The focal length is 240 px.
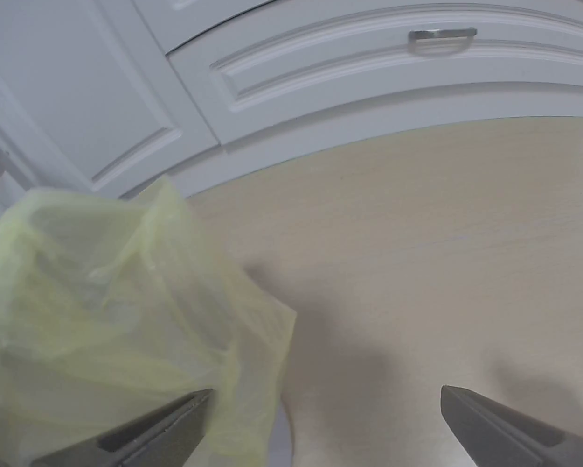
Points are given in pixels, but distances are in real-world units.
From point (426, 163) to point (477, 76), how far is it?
189 mm

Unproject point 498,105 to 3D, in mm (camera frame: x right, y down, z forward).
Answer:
(371, -259, 333)

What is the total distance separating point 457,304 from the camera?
0.659 feet

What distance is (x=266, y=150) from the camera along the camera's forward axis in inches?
18.19

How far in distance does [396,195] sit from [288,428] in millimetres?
317

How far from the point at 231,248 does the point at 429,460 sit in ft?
1.22

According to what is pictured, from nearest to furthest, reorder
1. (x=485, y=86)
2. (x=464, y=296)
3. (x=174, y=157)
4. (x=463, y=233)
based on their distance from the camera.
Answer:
1. (x=464, y=296)
2. (x=463, y=233)
3. (x=485, y=86)
4. (x=174, y=157)

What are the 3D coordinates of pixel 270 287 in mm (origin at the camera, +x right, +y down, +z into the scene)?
(-27, 69, 308)

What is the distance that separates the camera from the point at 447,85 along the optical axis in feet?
1.07

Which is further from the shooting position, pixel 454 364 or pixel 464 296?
pixel 464 296

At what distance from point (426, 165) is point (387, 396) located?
0.33 m

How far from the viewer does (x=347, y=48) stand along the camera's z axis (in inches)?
12.28

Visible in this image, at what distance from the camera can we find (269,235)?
0.37 metres

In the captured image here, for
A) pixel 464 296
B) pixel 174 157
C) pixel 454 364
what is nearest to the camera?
pixel 454 364

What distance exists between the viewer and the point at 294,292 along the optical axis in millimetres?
290

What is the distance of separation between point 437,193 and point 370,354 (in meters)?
0.23

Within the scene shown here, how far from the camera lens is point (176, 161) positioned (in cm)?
47.0

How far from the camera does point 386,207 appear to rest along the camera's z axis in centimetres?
31.7

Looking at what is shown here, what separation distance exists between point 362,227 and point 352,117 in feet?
0.72

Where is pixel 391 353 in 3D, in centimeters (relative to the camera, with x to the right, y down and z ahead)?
(9.4, 11.3, 20.0)

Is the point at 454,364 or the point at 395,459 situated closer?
the point at 395,459

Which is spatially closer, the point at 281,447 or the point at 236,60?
the point at 281,447

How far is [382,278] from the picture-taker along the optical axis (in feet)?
0.84
